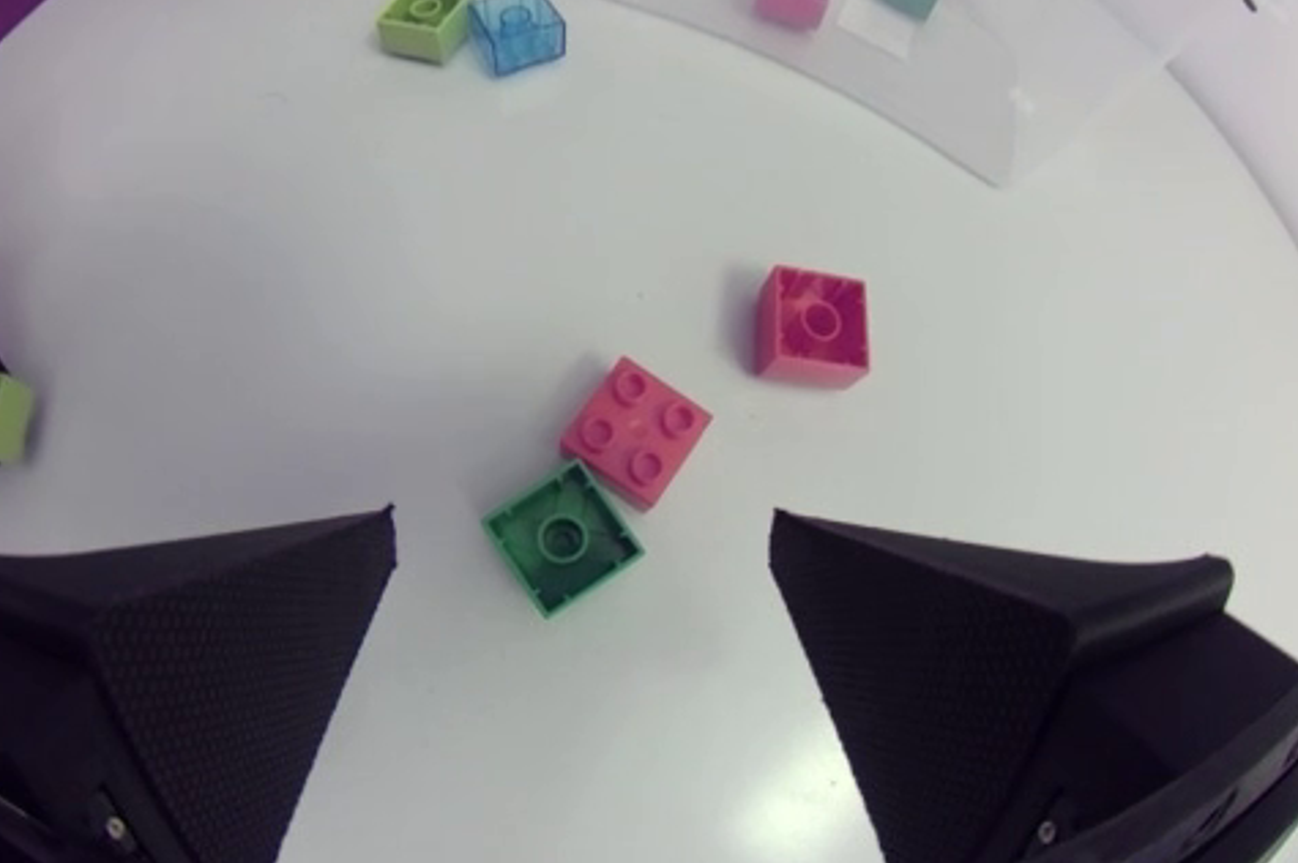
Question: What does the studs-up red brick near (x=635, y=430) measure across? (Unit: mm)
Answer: ~31 mm.

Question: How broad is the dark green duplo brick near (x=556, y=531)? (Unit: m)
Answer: ~0.032 m.

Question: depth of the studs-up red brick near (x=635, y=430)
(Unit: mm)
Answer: ~173 mm.

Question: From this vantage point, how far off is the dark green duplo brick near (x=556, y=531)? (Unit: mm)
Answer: ~166 mm.

